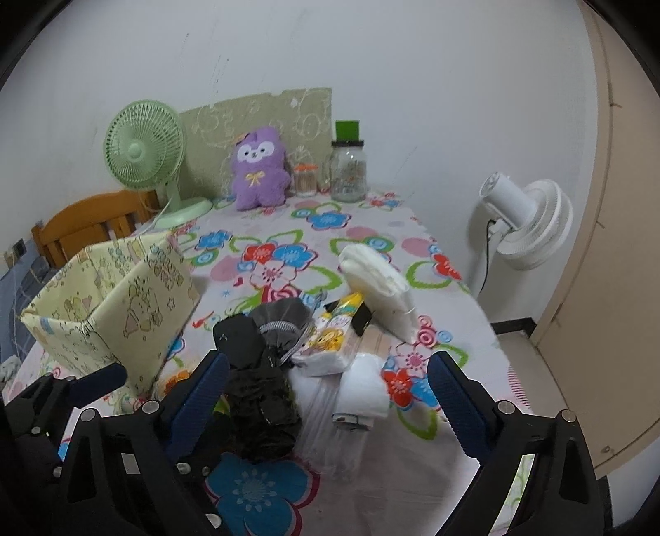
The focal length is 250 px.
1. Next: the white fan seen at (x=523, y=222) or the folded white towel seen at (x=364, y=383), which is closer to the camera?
The folded white towel is in front.
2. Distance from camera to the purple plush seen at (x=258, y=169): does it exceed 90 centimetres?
nope
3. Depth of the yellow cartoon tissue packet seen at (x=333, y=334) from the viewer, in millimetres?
I'd say 191 millimetres.
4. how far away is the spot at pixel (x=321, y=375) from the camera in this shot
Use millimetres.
208 millimetres, roughly.
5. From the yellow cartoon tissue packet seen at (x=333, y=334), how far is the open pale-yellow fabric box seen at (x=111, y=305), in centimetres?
About 18.4 centimetres, straight-line.
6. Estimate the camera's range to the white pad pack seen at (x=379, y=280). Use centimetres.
Close to 18.6 centimetres.
